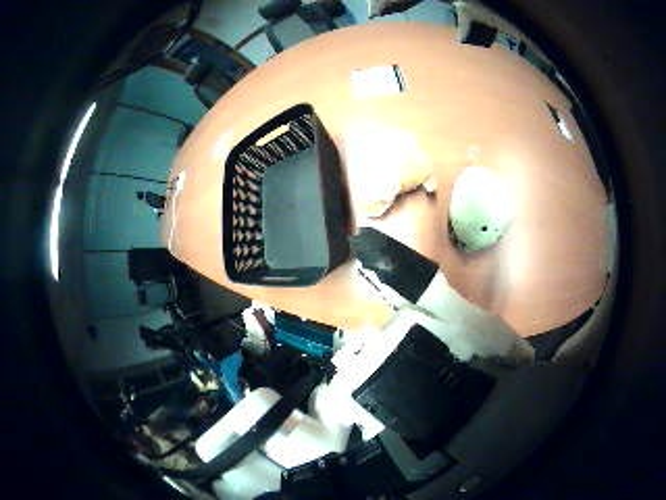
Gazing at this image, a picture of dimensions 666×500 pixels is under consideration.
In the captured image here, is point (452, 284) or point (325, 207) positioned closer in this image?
point (325, 207)

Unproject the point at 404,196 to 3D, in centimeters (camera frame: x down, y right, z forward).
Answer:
(-10.4, 15.8, 30.4)

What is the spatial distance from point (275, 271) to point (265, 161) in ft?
1.117

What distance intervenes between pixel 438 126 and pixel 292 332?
722 mm

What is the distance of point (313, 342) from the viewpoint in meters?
0.446

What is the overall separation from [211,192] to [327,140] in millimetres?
703

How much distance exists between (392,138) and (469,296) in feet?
1.279

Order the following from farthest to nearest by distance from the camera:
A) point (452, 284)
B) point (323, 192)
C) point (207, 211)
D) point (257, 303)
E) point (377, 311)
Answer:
point (257, 303) → point (207, 211) → point (377, 311) → point (452, 284) → point (323, 192)

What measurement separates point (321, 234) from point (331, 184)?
136 mm

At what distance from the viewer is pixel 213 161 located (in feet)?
2.204

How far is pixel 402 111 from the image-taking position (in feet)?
0.956

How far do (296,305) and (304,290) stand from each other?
0.185 feet

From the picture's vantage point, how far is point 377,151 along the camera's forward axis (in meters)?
0.324

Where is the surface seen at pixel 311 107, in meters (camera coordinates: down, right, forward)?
(-0.273, -0.037, 0.242)

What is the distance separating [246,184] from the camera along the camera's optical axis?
421 millimetres

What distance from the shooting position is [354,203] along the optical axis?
0.351 m

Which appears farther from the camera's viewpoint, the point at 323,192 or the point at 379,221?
the point at 379,221

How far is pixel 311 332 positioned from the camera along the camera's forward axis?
1.474 feet

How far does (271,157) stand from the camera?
0.420 meters

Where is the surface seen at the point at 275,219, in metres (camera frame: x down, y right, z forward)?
(-0.077, -0.160, 0.446)

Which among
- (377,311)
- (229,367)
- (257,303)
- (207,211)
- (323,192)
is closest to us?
(323,192)

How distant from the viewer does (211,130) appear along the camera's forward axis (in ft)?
2.487

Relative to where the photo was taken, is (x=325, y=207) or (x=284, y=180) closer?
(x=325, y=207)
